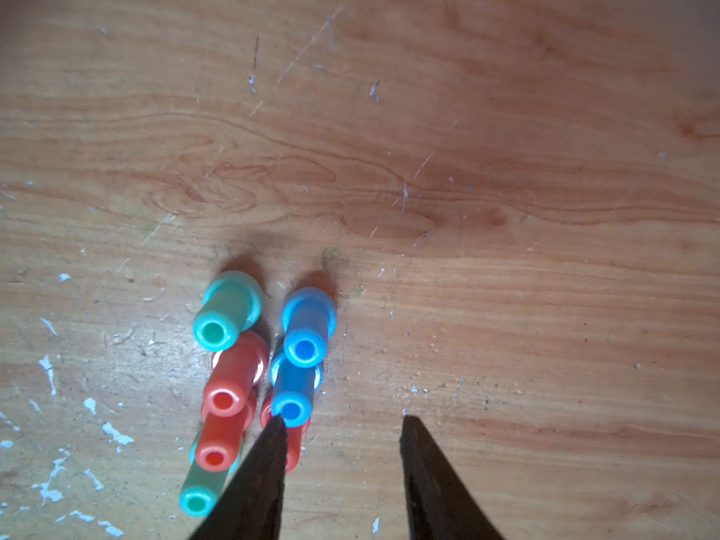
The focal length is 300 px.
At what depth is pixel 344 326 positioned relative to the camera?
6.21 inches

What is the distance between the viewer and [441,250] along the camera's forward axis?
0.153 metres

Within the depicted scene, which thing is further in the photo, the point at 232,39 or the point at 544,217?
the point at 544,217

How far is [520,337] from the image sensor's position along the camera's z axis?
0.172 m

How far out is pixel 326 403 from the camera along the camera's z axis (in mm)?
170

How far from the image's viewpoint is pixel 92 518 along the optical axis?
173 mm

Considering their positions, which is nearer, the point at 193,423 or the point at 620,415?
the point at 193,423

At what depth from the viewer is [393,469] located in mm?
188

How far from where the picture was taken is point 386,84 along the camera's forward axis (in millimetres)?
129

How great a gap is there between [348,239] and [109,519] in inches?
8.27

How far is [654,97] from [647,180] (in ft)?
0.116

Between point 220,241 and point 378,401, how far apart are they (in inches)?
4.57

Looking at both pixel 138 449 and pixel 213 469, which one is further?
pixel 138 449

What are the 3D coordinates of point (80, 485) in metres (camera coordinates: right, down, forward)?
(-0.159, 0.114, 0.166)

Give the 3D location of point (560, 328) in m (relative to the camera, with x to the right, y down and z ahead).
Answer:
(0.110, 0.030, 0.173)

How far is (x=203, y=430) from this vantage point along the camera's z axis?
5.22 inches

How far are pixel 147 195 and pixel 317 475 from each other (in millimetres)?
169
